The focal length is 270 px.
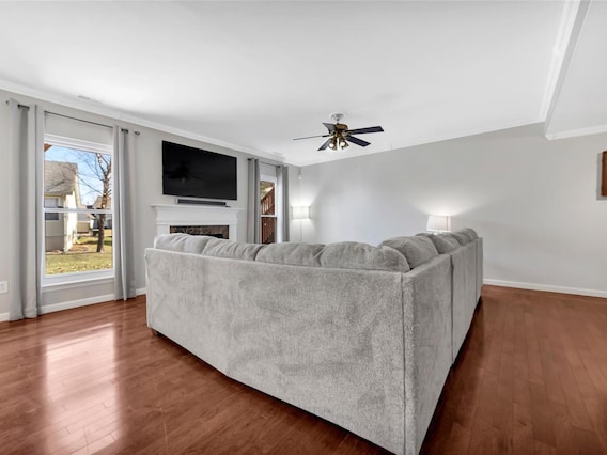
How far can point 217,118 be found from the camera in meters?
3.71

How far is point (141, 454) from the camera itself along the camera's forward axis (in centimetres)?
109

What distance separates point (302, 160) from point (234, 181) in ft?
6.29

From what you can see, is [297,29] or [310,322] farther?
[297,29]

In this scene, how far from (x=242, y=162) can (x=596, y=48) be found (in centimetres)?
457

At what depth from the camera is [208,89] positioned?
9.61ft

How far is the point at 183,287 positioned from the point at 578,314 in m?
3.86

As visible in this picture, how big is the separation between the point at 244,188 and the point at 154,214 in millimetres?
1804

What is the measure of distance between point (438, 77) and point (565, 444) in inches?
115

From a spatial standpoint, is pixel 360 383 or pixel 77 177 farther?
pixel 77 177

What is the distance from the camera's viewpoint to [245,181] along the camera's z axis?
528 centimetres

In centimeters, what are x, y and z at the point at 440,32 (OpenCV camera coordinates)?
(104, -150, 216)

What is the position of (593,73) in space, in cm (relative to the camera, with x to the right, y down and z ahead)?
(253, -136, 254)

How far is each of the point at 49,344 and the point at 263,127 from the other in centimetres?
350

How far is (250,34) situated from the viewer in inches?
83.2

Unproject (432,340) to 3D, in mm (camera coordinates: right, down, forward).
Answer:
(561, 495, 1234)

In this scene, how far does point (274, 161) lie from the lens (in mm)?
5968

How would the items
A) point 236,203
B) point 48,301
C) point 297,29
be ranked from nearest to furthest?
point 297,29
point 48,301
point 236,203

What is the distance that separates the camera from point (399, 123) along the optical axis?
408cm

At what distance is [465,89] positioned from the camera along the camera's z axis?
3.08m

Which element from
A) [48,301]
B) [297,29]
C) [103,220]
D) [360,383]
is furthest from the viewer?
[103,220]

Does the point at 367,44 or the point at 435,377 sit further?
the point at 367,44

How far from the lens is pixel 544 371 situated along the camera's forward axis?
1831 millimetres
